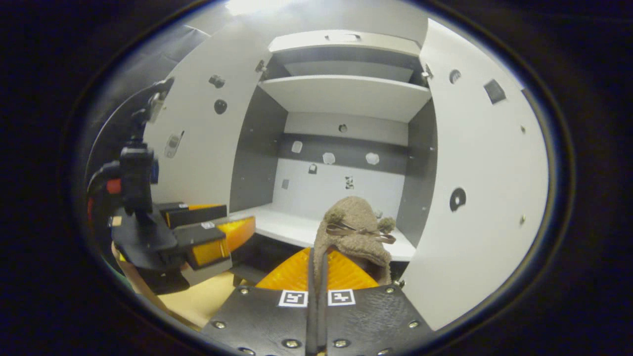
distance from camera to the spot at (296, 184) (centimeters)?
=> 60.6 cm
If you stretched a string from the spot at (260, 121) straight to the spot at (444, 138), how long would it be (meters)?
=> 0.492 m
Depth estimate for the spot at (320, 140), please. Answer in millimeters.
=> 580 mm
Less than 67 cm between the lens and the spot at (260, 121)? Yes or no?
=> yes
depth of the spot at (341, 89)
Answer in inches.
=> 14.7 in
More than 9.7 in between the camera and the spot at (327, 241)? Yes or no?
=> no
